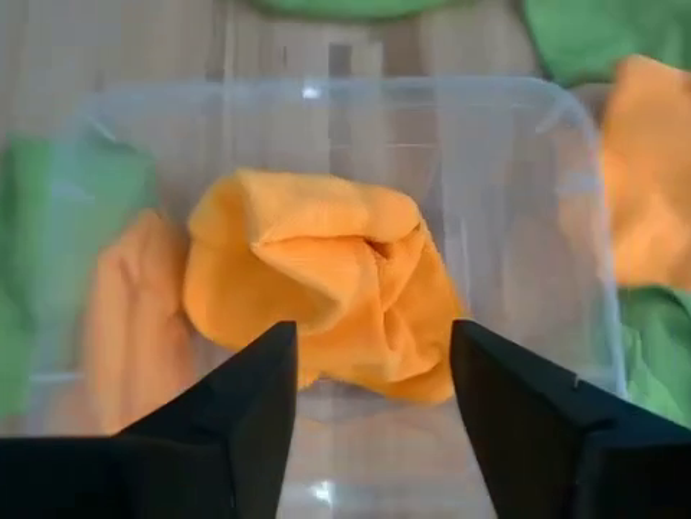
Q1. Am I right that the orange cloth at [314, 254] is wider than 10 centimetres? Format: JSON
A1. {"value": true}

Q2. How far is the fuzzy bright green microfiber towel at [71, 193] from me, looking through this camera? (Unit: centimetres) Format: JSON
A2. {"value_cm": 22.5}

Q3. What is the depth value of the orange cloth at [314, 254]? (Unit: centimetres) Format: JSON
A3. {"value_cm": 25.7}

